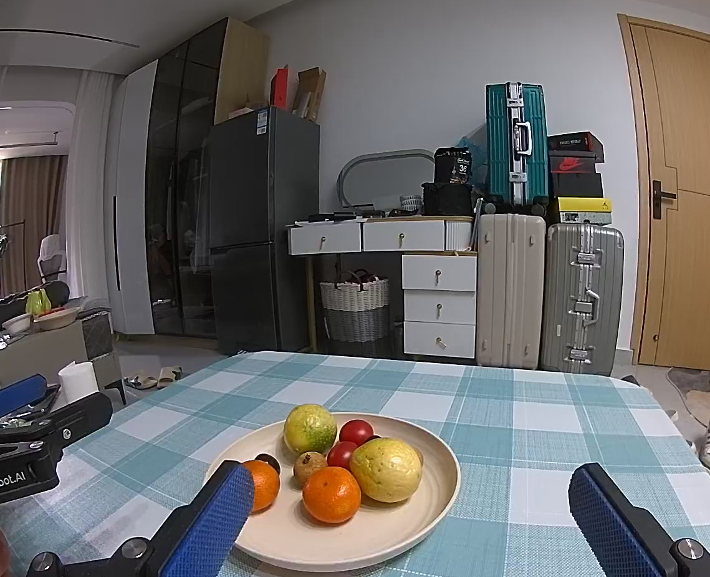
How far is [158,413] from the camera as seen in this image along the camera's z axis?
47.3 centimetres

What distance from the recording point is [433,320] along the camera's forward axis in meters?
1.98

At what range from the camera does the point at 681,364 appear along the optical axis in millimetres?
1842

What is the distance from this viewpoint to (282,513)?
0.854ft

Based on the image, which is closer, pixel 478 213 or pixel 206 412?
pixel 206 412

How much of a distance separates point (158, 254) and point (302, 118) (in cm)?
163.9

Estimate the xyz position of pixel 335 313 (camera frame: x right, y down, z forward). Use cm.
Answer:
(-10.8, 13.9, 215.9)

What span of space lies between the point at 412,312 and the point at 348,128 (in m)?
1.44

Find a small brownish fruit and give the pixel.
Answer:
(310, 468)

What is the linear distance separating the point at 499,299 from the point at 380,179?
1175 millimetres

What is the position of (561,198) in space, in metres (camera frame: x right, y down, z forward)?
(1.053, -0.521, 1.778)

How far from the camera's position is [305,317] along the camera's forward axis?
246.7 cm

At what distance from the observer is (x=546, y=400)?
46.1 centimetres

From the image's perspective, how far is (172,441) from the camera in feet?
1.31

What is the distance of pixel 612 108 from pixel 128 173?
12.511 ft

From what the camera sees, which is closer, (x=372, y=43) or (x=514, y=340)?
(x=514, y=340)

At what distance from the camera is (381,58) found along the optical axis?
2434 millimetres

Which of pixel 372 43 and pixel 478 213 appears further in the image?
pixel 372 43
